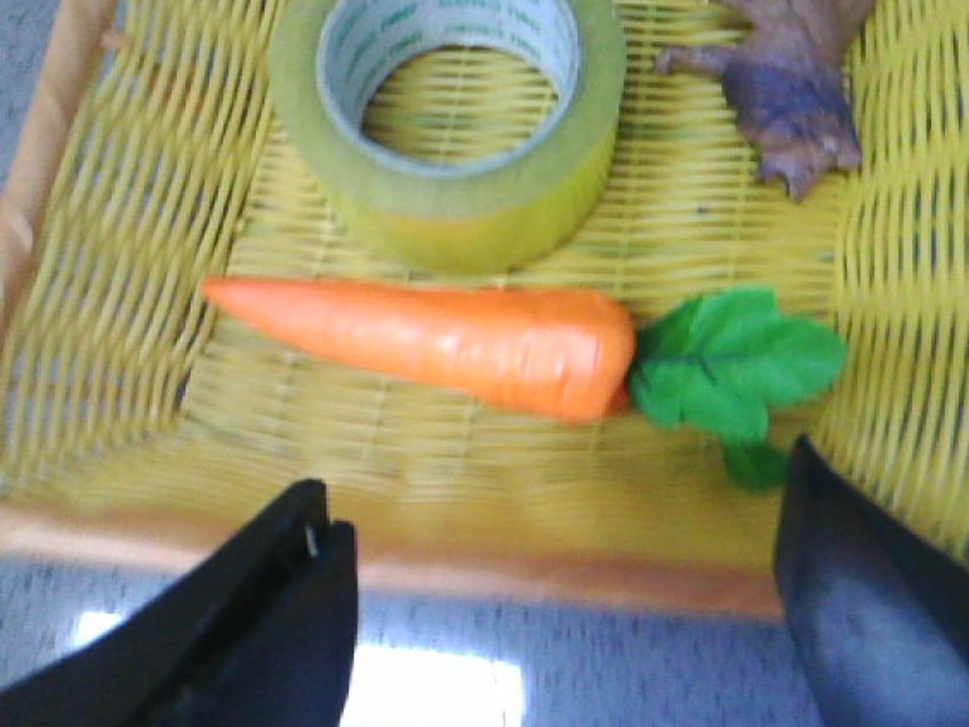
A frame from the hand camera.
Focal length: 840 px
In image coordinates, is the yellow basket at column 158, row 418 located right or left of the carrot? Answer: Left
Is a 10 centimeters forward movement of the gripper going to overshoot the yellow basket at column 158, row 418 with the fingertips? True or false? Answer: False
